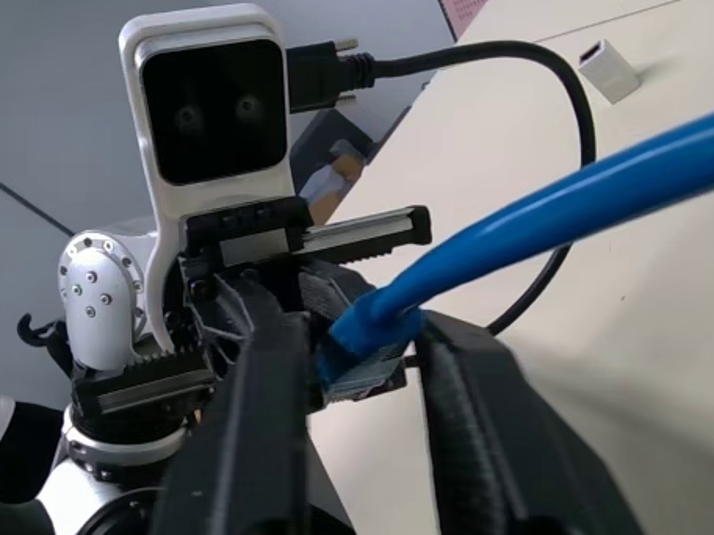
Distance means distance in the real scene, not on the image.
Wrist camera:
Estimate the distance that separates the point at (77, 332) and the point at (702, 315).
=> 11.0 in.
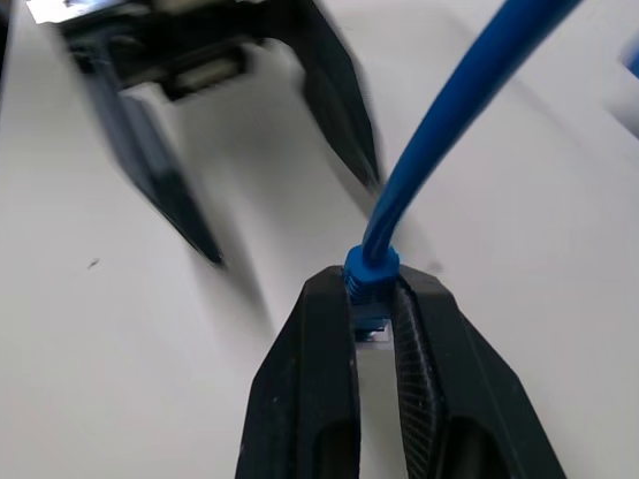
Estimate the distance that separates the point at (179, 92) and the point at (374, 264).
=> 4.5 in.
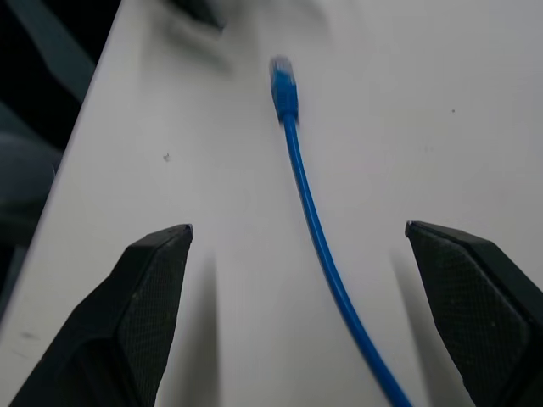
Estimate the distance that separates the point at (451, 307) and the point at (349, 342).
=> 1.9 in.
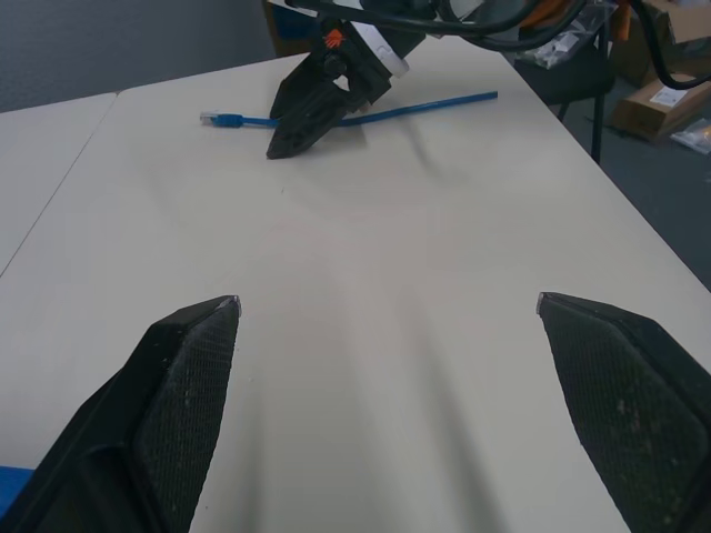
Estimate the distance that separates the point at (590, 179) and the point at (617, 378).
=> 9.9 in.
